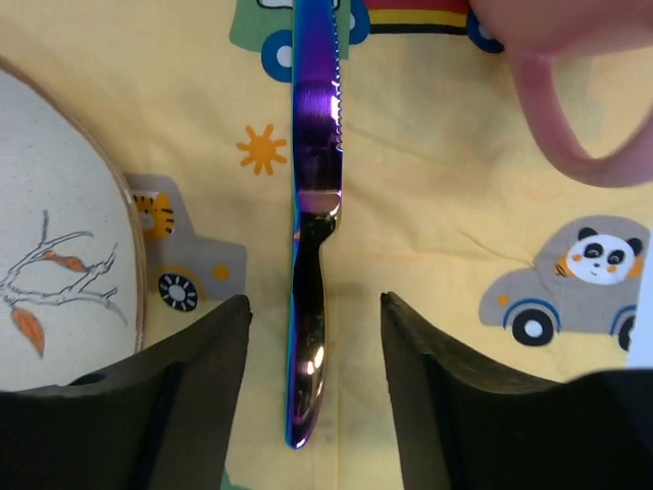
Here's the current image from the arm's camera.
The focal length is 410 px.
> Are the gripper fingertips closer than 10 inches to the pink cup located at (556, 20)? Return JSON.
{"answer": true}
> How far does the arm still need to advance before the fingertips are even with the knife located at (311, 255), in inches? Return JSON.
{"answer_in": 0.8}
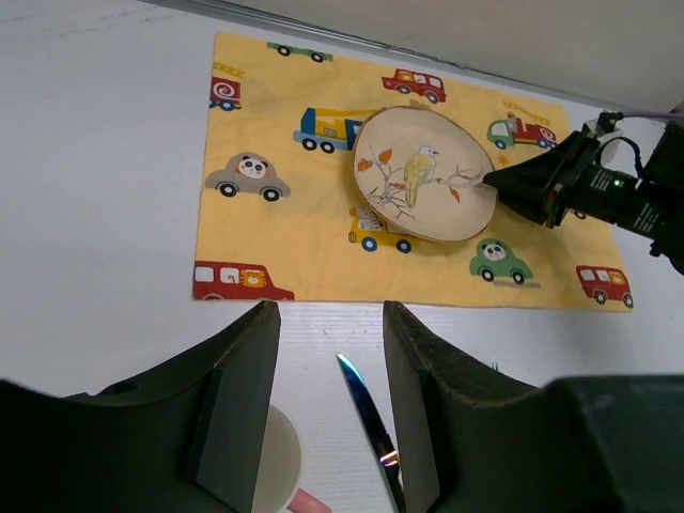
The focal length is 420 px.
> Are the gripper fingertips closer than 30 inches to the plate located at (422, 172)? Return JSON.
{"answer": true}
